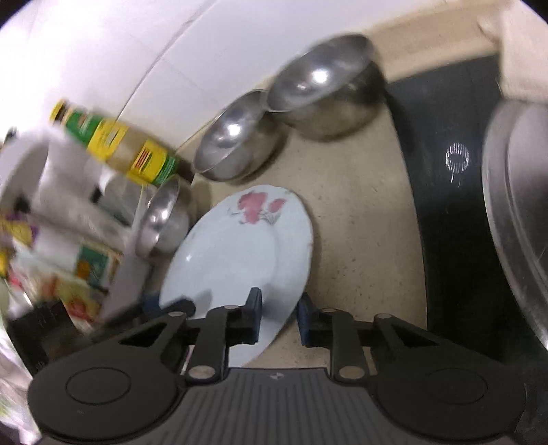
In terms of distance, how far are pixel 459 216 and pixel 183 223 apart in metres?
0.251

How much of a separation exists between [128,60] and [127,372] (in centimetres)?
37.0

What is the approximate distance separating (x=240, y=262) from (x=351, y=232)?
0.278 ft

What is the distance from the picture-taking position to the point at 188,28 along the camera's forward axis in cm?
21.0

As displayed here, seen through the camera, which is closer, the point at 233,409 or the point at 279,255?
the point at 233,409

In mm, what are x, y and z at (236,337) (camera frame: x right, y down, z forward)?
(-15, 39, 95)

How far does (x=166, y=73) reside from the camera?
267mm

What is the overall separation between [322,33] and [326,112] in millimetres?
141

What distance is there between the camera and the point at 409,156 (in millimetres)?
157

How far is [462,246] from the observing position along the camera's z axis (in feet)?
0.367

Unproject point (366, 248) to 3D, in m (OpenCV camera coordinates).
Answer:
(0.059, 0.007, 0.158)

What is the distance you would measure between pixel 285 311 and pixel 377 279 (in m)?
0.059

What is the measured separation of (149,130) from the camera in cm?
36.3

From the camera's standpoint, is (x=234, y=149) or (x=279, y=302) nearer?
(x=279, y=302)

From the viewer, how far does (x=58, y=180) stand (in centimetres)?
45.0

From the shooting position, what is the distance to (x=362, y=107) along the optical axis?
0.168 meters

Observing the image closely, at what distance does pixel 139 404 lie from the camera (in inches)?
1.57

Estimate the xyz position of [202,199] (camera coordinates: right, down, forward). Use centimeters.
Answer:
(-10.0, -5.2, 34.1)

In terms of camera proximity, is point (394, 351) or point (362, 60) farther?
point (362, 60)

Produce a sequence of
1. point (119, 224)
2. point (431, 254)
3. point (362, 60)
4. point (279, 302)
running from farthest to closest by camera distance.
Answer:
point (119, 224) → point (362, 60) → point (279, 302) → point (431, 254)

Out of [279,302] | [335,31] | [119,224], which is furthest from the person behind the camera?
[119,224]

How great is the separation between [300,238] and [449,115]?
0.484 feet

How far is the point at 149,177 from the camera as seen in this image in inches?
13.70
